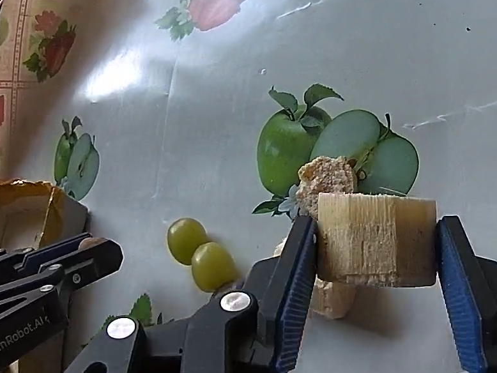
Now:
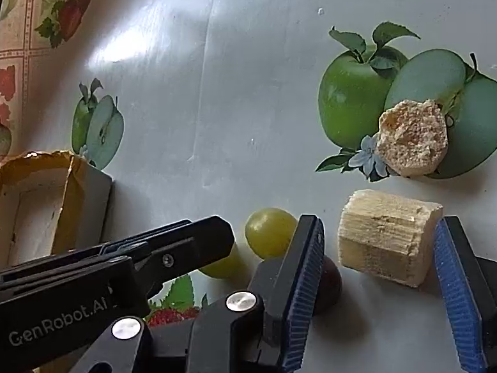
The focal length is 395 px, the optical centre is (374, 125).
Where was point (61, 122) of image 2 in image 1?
[45, 154]
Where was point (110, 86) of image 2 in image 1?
[88, 124]
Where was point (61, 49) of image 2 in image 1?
[46, 84]
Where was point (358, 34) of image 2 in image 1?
[292, 94]
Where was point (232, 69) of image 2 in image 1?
[190, 119]
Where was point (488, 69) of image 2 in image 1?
[400, 128]
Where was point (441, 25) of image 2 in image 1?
[363, 87]
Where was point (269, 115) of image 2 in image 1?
[217, 163]
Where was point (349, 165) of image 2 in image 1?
[278, 210]
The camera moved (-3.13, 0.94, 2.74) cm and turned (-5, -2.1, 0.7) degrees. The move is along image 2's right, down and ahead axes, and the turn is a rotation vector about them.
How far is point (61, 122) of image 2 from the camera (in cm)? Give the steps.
In image 1: (45, 154)
Lens distortion: too large to triangulate
Estimated depth ≈ 28.4 cm
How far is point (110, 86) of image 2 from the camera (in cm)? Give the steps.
In image 1: (88, 124)
Lens distortion: too large to triangulate
Estimated depth ≈ 26.2 cm
